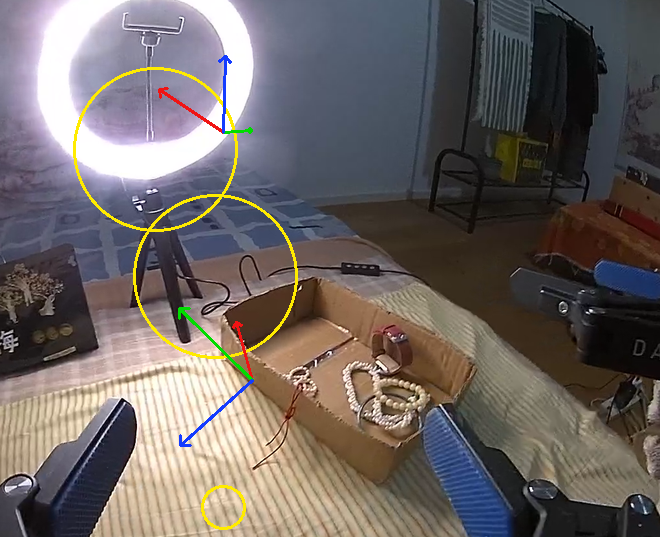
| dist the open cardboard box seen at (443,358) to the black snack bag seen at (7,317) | 21 inches |
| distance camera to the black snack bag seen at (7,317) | 14 inches |
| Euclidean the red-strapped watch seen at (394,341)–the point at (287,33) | 68 inches |
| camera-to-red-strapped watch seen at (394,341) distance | 18 inches |
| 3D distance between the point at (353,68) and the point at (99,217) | 60 inches |
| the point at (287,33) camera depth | 65 inches |
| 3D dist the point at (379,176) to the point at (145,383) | 81 inches |
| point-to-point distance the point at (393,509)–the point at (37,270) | 19 inches |
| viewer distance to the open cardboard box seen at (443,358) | 18 inches |
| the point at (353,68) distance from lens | 75 inches |
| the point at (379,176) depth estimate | 90 inches |
